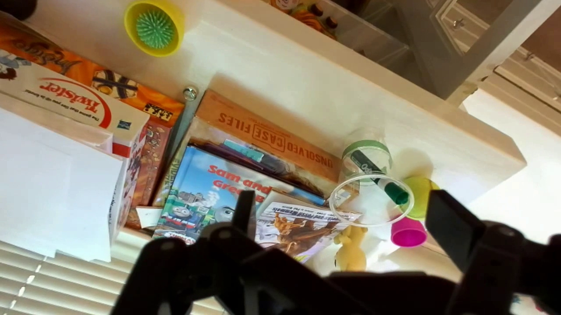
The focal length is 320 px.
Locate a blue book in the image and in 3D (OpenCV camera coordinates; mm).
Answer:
[188, 192], at (-134, 47, 458)

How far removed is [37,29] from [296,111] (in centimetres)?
31.5

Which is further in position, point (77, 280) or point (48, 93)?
point (77, 280)

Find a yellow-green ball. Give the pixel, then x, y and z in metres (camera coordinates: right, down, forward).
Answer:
(420, 192), at (0.189, 0.045, 0.441)

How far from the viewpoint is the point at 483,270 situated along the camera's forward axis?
0.291 ft

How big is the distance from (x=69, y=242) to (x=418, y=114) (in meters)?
0.529

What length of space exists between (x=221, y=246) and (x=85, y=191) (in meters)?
0.368

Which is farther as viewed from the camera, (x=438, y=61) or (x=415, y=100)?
(x=438, y=61)

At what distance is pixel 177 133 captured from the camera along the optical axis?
1.422 ft

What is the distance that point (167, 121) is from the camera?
39.8cm

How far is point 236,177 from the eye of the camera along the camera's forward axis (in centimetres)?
42.8

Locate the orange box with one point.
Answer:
(262, 129)

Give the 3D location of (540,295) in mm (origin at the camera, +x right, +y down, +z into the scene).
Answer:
(91, 48, 114)

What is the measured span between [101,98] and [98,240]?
9.08 inches

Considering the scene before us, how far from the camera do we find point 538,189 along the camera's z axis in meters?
0.777

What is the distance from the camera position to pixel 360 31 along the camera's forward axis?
2.307ft

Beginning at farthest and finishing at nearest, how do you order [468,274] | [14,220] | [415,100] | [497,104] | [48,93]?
[497,104]
[14,220]
[415,100]
[48,93]
[468,274]

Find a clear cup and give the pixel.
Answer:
[367,143]

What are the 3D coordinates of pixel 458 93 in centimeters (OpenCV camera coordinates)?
(27.1, -10.3, 49.7)

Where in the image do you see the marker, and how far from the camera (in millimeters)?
[384,181], 381 millimeters

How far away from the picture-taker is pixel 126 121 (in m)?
0.365

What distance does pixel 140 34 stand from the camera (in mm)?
333
